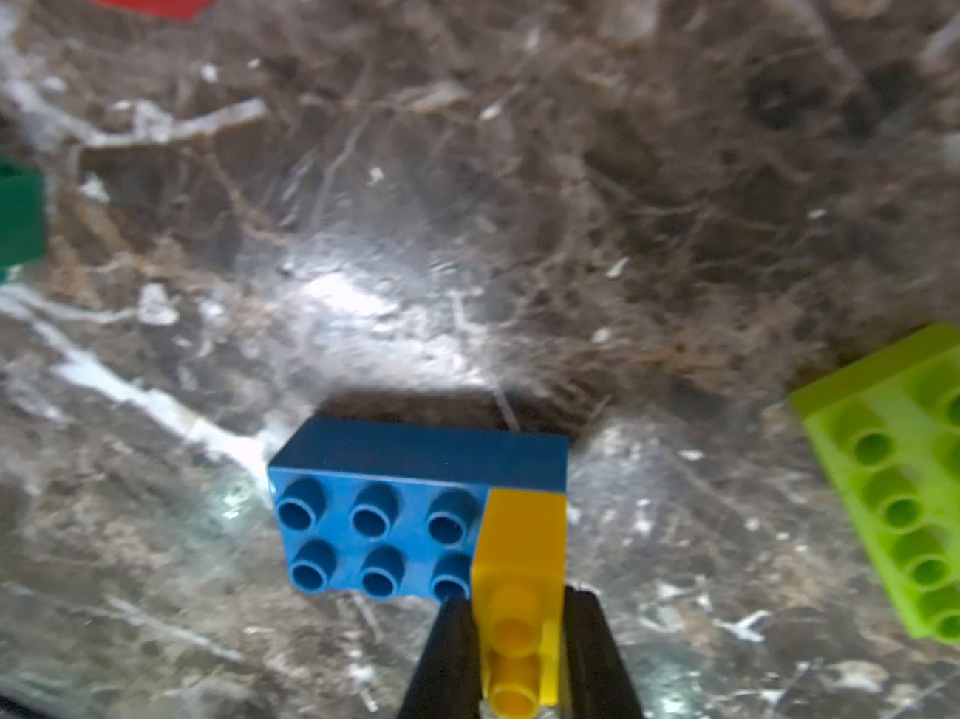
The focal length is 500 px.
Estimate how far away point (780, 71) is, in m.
0.084
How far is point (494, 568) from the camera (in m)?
0.083
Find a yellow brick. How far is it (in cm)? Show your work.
Pixel: (519, 559)
Endpoints: (472, 602), (562, 608)
Size in pixels = √((562 - 472)² + (608 - 602)²) = 90 px
Physical size ≈ 1.5 cm
Depth = focal length · physical size / size in pixels = 500 · 1.5 / 90 = 8.3 cm
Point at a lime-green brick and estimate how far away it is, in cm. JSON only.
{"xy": [908, 427], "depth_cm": 9.5}
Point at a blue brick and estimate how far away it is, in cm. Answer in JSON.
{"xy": [376, 489], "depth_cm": 10.4}
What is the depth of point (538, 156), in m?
0.094
